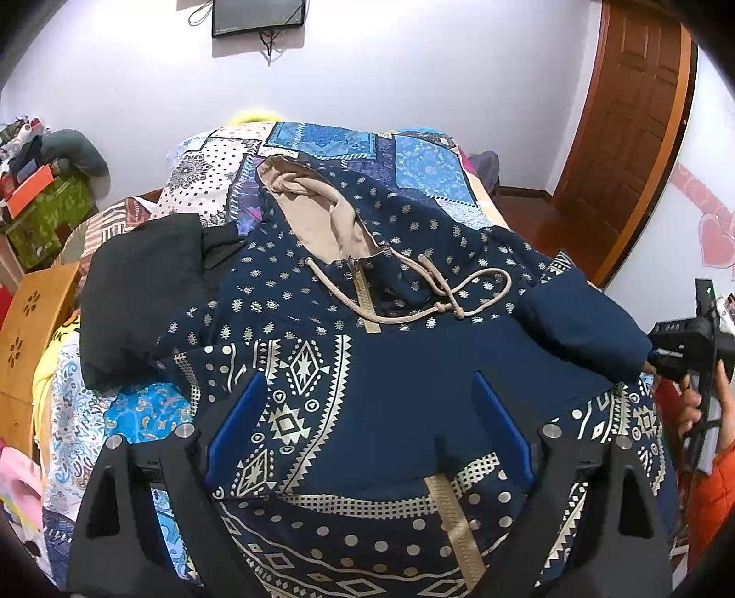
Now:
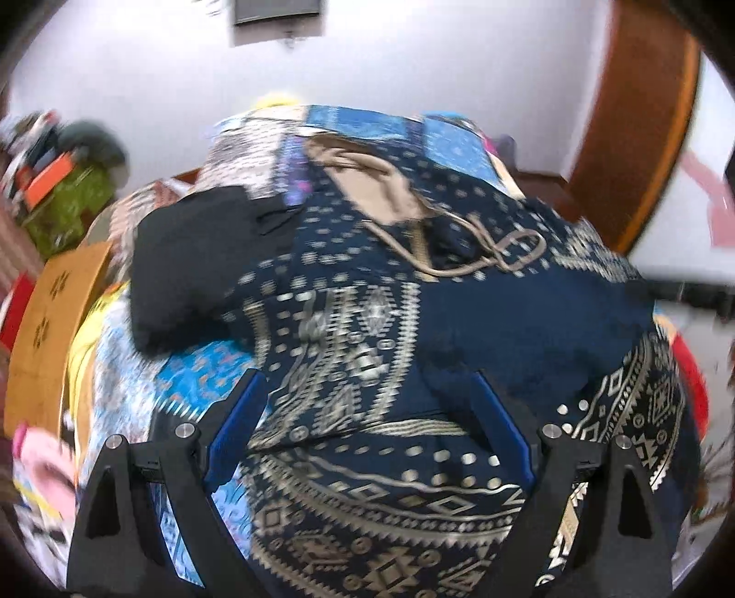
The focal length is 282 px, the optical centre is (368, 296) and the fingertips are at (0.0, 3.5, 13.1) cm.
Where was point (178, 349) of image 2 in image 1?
[124, 387]
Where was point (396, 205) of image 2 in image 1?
[341, 241]
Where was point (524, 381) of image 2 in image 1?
[463, 447]
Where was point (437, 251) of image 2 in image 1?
[382, 295]
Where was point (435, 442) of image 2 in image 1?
[346, 524]
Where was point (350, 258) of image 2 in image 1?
[281, 306]
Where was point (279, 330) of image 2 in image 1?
[209, 380]
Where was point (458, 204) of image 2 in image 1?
[411, 239]
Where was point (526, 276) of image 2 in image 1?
[485, 322]
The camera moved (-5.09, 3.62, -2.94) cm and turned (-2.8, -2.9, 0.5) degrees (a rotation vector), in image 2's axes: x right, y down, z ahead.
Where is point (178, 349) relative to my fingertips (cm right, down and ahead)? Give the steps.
Match in image 1: (124, 387)
Lens distortion: too large to triangulate
Depth by eye ~ 27.2 cm
Right of the camera ~ -22.4 cm
Down from the camera ~ 6.2 cm
Offset = (right, down, depth) - fingertips = (-22.4, 6.2, 27.2) - (0.0, 3.5, 13.1) = (-22.4, 2.7, 14.1) cm
Between the fingers? no
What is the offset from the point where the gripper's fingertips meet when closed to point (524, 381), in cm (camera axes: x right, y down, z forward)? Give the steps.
Match in image 1: (463, 447)
Lens distortion: too large to triangulate
Depth by eye ~ 19.5 cm
Right of the camera ~ 12.6 cm
Down from the camera ~ 6.9 cm
Offset = (right, down, depth) - fingertips = (12.6, 6.9, 19.5) - (0.0, 3.5, 13.1) = (12.6, 3.4, 6.4) cm
Between the fingers? no
